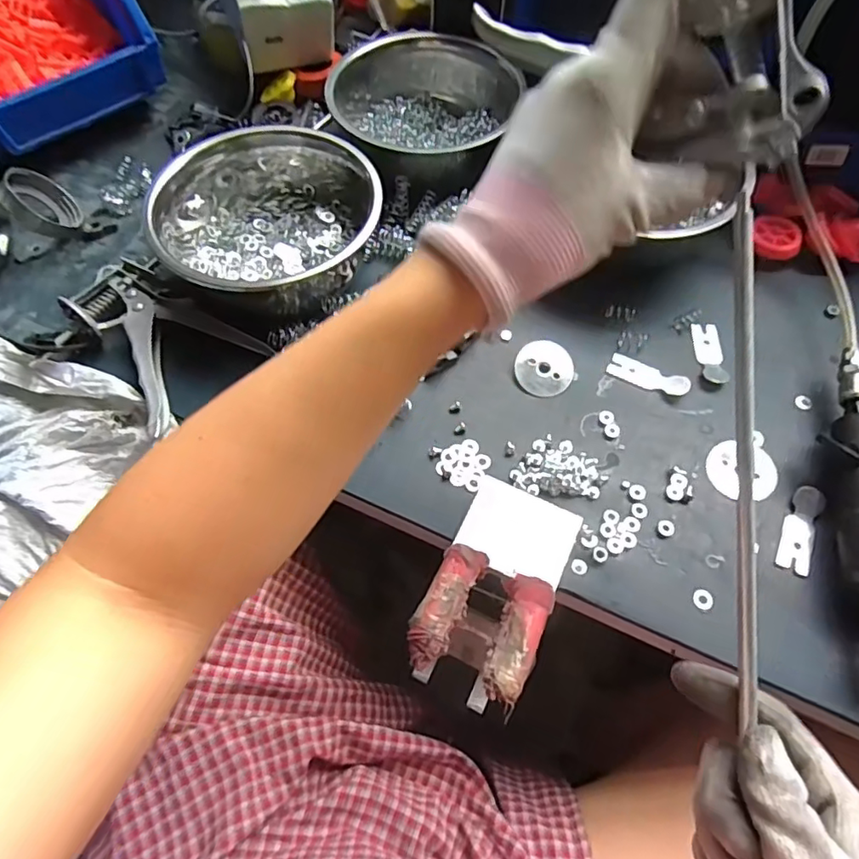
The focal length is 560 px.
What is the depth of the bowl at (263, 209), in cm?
45.5
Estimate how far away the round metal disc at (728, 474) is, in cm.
41.4
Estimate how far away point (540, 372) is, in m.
0.451
